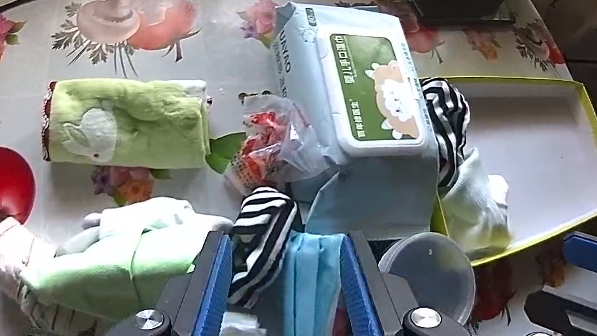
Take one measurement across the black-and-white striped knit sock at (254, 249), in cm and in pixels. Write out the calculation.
Physical span ≈ 7.5 cm
Opposite edges: (236, 305), (275, 189)
Span in pixels = √((275 - 236)² + (305 - 189)²) = 122 px
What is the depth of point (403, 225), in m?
0.262
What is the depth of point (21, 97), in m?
0.256
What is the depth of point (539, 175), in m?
0.344
